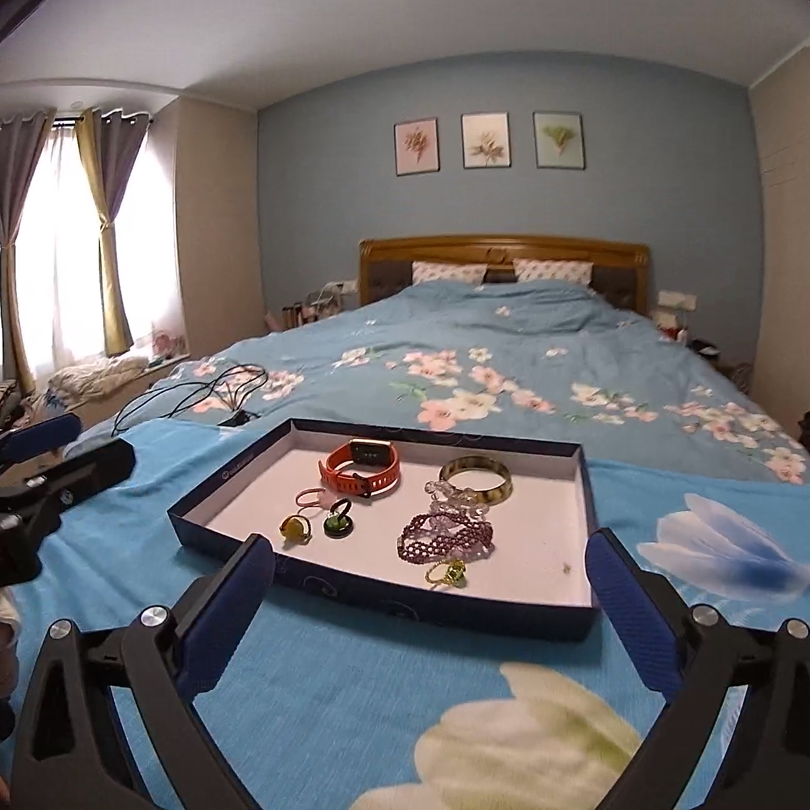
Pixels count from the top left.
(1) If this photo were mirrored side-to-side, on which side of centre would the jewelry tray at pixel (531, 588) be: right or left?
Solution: left
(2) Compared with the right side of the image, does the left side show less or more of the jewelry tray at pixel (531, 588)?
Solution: less
